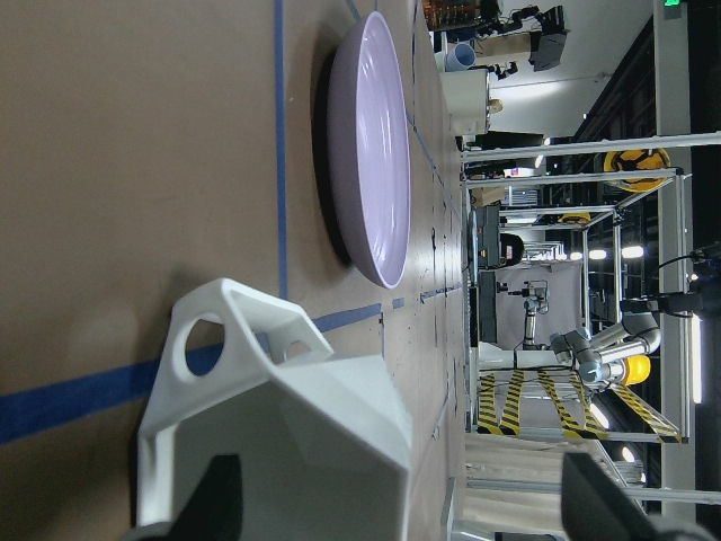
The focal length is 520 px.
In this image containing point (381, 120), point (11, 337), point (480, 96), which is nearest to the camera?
point (11, 337)

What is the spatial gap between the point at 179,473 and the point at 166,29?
138 millimetres

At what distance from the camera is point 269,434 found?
14.6cm

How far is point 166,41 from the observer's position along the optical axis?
16.6 centimetres

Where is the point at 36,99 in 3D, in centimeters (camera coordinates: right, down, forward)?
(-7.5, -3.9, 11.8)

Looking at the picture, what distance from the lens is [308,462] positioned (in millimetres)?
142

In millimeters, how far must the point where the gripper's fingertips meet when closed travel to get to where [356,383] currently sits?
27

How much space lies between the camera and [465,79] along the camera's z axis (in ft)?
4.847

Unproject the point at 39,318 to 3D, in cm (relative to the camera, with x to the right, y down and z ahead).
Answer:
(-7.3, 1.1, 11.7)

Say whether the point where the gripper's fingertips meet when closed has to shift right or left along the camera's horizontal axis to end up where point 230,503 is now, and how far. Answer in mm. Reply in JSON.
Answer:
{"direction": "left", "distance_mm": 46}

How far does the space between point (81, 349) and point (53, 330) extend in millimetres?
10

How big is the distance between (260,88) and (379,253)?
219mm

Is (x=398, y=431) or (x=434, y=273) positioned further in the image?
(x=434, y=273)

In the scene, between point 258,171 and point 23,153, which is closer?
point 23,153

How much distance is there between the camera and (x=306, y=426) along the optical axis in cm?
14.1

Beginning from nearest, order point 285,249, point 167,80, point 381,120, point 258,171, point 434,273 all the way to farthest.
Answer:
point 167,80
point 258,171
point 285,249
point 381,120
point 434,273

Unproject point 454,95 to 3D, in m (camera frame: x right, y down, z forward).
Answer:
(0.252, -0.494, 1.476)

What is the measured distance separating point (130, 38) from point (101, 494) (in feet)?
0.412

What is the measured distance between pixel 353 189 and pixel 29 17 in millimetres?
200

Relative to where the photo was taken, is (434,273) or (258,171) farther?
(434,273)

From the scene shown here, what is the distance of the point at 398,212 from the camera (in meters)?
0.475

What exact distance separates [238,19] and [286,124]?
0.192 ft

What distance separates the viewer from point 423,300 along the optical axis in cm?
79.3

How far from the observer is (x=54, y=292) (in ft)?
0.400

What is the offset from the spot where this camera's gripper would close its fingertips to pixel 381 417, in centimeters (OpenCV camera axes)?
(-0.7, -1.5, -0.9)

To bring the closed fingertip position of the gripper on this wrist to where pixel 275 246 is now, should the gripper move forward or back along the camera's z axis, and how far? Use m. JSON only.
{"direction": "forward", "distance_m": 0.087}

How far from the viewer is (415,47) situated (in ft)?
2.493
